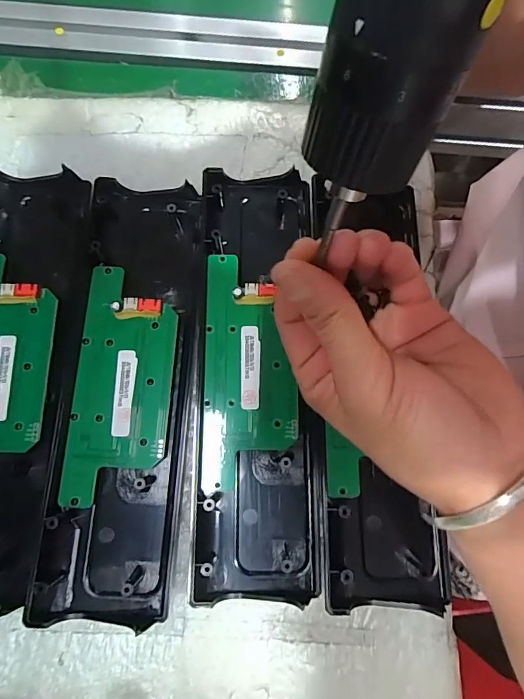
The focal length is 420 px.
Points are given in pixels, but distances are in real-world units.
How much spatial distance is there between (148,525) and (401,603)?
14.2 cm

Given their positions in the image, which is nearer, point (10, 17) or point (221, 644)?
point (221, 644)

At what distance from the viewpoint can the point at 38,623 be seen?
20.5 centimetres

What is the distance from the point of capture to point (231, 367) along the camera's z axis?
0.24 metres

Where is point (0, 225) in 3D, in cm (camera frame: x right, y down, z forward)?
(-16.7, -7.9, 26.7)

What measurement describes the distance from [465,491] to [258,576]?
0.430 feet

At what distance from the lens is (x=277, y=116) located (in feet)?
0.96

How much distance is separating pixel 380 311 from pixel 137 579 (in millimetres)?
187

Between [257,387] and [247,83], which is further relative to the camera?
[247,83]

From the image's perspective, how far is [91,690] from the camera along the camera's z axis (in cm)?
21.6

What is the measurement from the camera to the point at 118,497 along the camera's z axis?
233 millimetres

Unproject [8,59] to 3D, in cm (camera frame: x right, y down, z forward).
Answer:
(-18.9, -21.7, 31.1)

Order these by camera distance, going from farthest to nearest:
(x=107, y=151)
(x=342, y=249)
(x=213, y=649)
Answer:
1. (x=107, y=151)
2. (x=213, y=649)
3. (x=342, y=249)

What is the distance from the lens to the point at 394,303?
0.18 meters

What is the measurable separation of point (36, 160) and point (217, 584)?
0.29 meters

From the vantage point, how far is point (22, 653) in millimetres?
219

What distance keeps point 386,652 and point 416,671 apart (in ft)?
0.06

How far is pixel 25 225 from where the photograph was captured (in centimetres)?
26.8

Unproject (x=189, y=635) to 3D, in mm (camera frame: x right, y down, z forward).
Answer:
(-39, 153, 223)

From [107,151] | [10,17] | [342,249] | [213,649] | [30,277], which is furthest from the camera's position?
[10,17]

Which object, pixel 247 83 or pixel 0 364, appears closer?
pixel 0 364

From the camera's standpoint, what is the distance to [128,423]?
23.6 centimetres

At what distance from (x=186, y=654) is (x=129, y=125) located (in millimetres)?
327
